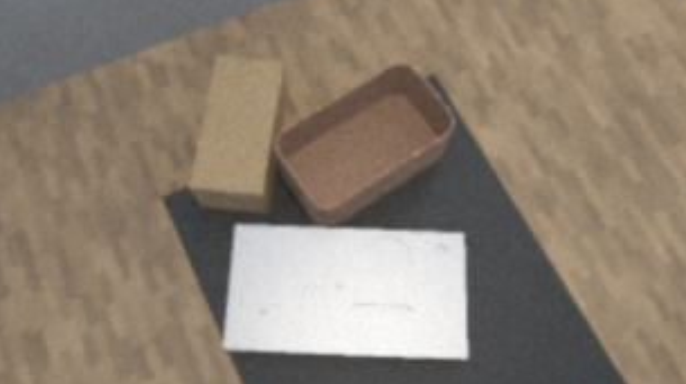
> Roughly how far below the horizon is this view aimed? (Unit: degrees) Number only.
72
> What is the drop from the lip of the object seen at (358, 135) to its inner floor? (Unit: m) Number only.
0.067
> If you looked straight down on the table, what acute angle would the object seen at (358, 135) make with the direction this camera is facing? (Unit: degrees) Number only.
54
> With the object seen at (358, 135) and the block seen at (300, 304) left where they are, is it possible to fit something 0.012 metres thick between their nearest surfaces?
Nope
